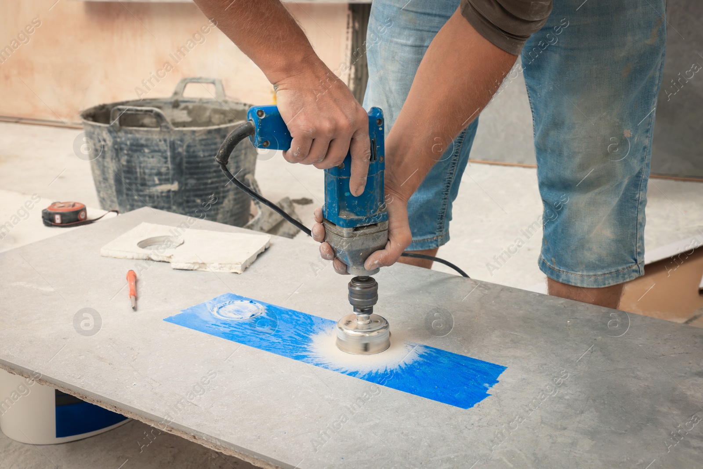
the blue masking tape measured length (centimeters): 40.5
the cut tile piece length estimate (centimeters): 24.1
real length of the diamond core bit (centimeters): 9.5
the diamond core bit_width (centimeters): 6.1
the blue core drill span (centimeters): 31.0
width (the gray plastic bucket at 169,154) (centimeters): 38.3
